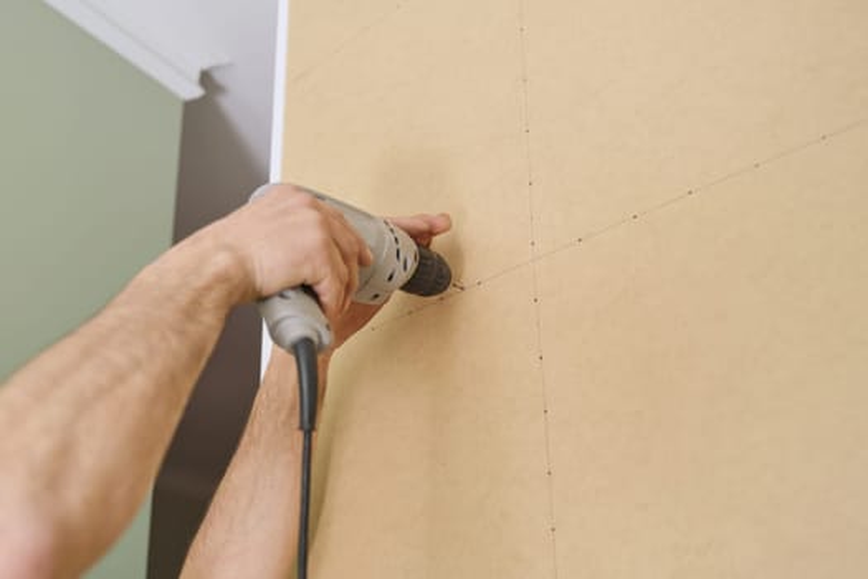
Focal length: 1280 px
| the electric screwdriver at (372, 278) camera range | 1104 millimetres |
